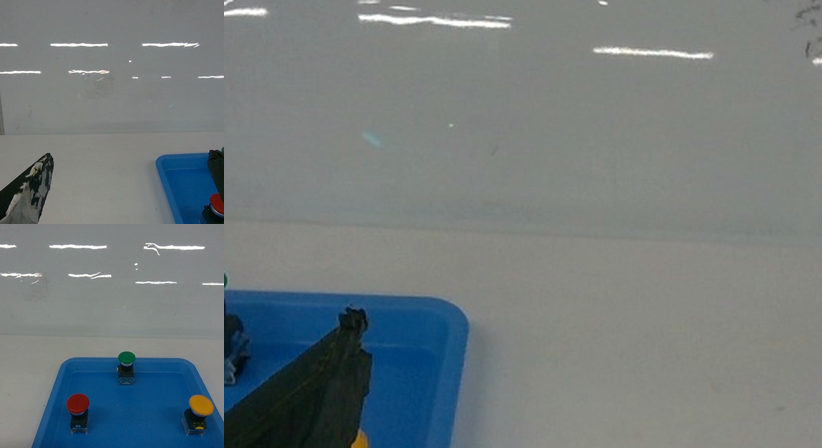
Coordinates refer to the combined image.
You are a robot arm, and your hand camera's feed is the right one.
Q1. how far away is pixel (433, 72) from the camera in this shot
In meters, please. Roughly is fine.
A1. 0.61m

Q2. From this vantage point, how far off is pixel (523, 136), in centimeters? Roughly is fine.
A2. 62cm

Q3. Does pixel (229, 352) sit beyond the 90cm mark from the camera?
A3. no

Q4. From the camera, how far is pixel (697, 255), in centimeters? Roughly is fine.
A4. 59cm

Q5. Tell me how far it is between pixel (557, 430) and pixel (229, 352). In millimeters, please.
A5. 217mm

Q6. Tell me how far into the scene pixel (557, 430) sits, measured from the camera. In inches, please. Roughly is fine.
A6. 17in

